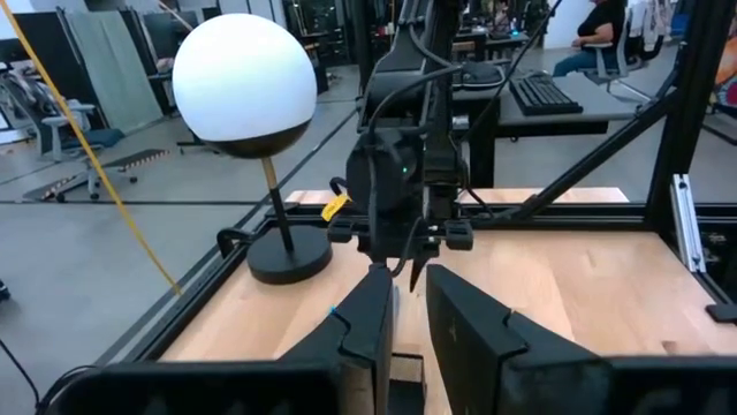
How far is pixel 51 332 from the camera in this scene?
1.93 m

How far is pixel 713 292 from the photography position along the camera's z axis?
50.9 centimetres

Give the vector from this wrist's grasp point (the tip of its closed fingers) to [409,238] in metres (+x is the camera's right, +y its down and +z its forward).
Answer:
(0.030, 0.010, 0.291)

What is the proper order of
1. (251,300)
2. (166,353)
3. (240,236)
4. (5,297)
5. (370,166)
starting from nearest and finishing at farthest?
(370,166)
(166,353)
(251,300)
(240,236)
(5,297)

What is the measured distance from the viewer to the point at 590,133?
107.7 centimetres

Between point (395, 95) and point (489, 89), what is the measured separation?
0.88 meters

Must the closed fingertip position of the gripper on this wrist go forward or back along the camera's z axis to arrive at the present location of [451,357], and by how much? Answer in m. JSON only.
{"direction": "back", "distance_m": 0.028}

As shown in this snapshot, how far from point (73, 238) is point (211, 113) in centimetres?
319.2

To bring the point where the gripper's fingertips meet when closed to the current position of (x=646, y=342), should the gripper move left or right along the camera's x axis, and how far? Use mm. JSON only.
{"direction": "right", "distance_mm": 324}

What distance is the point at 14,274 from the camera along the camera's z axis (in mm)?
2478

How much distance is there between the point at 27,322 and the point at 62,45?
405.6 cm

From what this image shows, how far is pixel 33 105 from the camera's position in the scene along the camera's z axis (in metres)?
3.29

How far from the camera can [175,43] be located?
4367mm

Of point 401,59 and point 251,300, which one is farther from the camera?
point 251,300

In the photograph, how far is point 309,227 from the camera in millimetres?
741

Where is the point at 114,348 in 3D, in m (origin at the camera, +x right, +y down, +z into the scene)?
(-1.237, 0.661, 1.774)

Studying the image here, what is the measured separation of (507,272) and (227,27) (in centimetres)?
54.4

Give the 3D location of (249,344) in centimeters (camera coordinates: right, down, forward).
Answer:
(-17.1, 18.5, 51.8)

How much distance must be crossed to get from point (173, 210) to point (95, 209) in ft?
2.83

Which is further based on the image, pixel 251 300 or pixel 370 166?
pixel 251 300

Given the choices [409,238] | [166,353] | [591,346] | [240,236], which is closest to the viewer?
[409,238]

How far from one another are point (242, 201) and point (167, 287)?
1.12 metres

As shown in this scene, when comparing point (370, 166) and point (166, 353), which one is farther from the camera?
point (166, 353)

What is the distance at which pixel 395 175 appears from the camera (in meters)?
0.36

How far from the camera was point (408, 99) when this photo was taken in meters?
0.41

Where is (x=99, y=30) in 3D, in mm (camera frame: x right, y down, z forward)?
(-3573, -2371, 4837)

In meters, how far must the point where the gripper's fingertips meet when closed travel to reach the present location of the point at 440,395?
0.37
